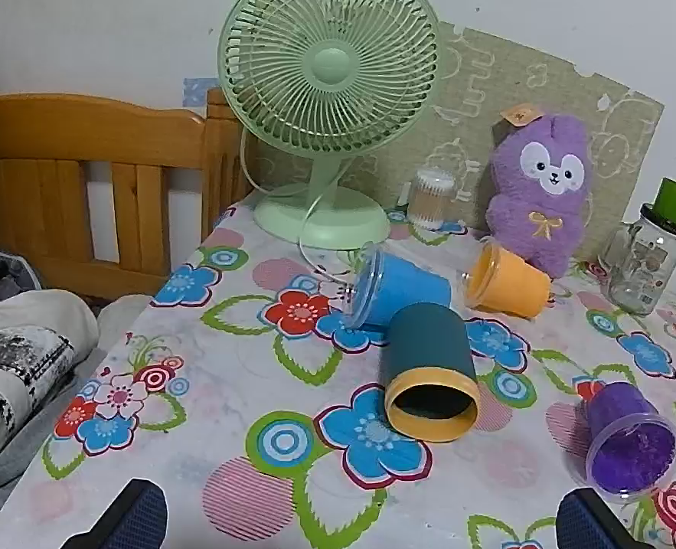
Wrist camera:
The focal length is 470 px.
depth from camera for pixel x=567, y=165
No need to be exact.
about 56cm
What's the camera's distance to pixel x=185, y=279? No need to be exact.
about 45cm
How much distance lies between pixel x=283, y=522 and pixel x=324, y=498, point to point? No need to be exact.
about 3cm
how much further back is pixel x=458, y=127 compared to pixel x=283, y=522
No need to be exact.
about 38cm
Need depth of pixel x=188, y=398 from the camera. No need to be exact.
about 32cm
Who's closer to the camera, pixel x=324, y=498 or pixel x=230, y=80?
pixel x=324, y=498
